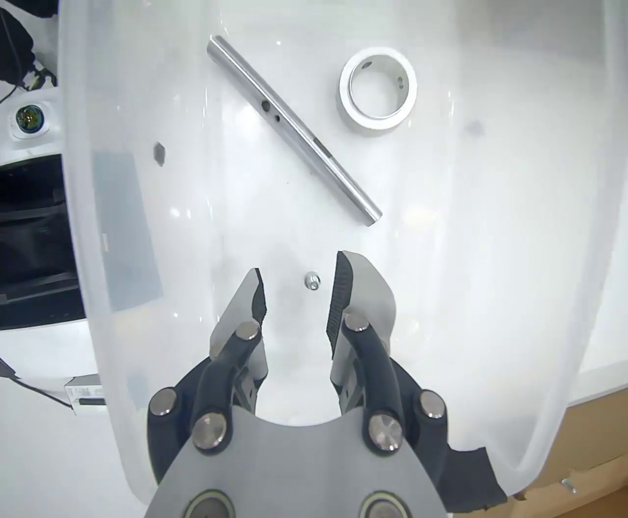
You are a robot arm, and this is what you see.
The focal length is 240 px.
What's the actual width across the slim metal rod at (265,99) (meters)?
roughly 0.017 meters
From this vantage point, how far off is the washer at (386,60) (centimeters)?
roughly 15.1 centimeters
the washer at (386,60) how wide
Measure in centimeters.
roughly 5.2 centimeters
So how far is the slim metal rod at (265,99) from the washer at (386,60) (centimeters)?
roughly 8.7 centimeters
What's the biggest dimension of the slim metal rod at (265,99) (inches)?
roughly 6.7 inches
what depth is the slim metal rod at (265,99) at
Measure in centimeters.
roughly 16.0 centimeters
